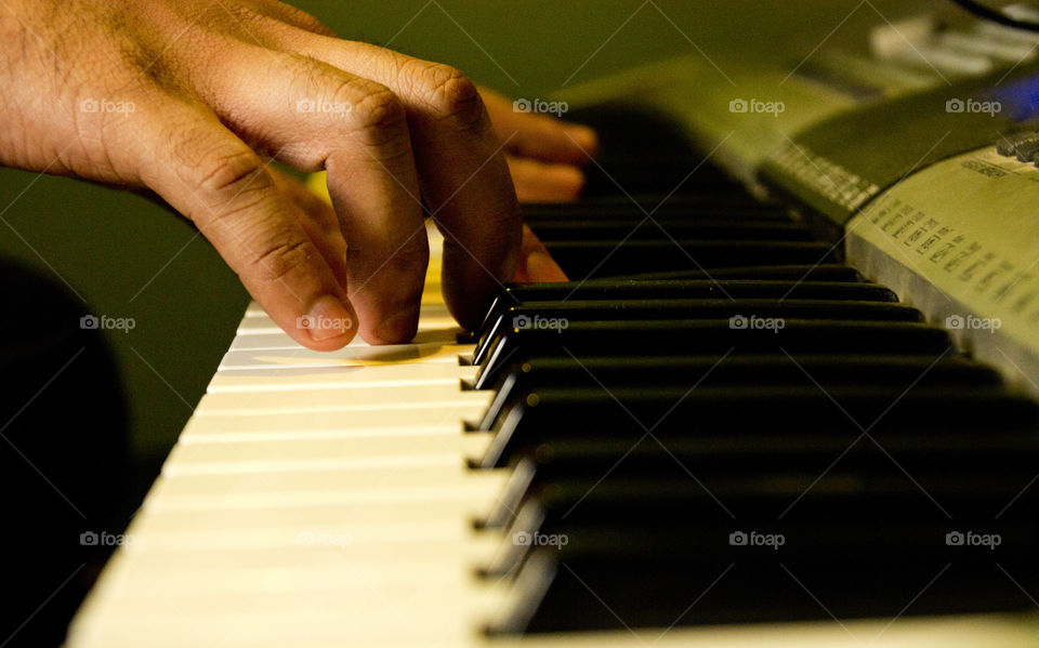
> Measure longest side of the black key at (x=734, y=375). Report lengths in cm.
8.3 cm
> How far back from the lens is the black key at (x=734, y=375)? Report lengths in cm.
21.5 cm
